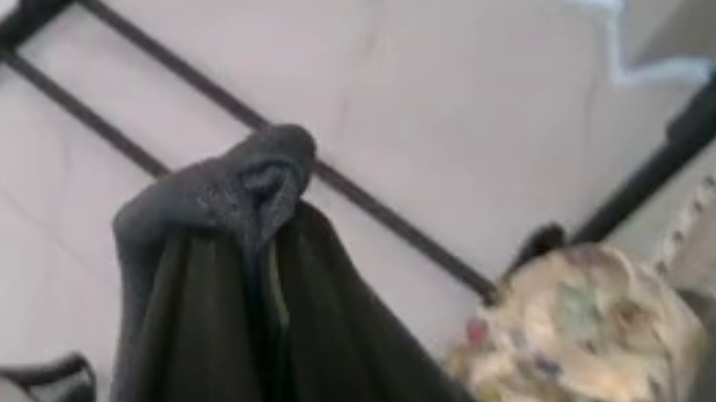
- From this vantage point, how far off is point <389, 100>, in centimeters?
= 124.9
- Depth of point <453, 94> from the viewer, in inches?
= 50.4
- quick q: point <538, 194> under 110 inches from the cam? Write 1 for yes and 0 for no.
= 1
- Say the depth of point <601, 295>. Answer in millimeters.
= 594
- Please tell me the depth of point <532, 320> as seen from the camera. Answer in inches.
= 24.2
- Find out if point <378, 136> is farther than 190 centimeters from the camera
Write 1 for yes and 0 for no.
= 0
